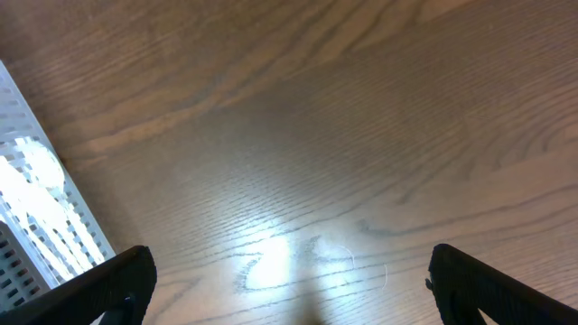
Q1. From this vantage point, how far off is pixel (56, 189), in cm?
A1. 32.1 centimetres

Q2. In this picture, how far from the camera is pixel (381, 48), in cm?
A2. 29.5 centimetres

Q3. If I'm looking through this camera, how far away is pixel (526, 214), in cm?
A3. 33.6 centimetres

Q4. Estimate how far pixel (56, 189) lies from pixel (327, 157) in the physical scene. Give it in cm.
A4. 30.2 centimetres

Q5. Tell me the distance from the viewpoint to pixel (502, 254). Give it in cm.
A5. 35.0 centimetres

